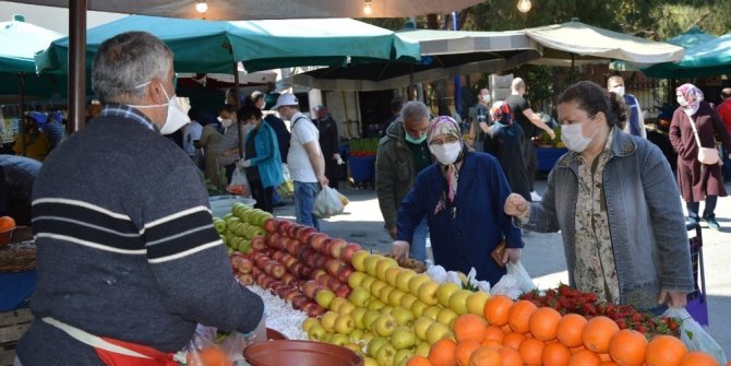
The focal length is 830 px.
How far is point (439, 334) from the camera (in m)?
3.193
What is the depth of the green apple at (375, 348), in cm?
342.6
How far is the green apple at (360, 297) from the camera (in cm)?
394.7
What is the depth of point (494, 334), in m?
3.012
